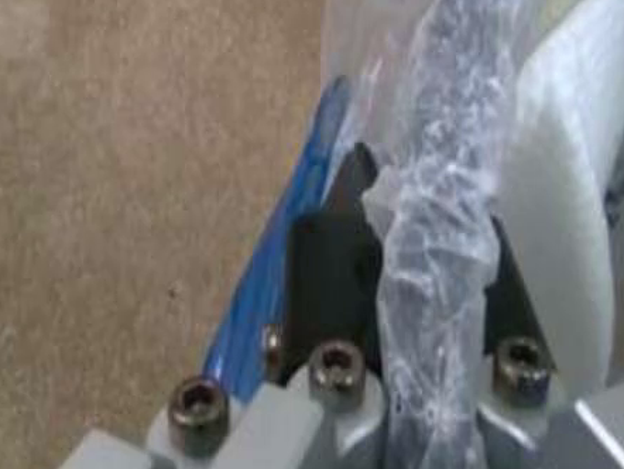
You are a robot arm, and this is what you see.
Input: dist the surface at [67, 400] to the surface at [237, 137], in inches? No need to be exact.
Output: 7 inches
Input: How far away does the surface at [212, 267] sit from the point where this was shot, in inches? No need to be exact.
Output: 17 inches
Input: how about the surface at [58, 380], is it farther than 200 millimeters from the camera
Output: Yep
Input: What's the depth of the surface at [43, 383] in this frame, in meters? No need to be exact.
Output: 0.39 meters
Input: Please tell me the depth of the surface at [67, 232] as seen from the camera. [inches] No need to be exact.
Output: 17 inches
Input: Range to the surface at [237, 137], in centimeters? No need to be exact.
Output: 48 centimeters
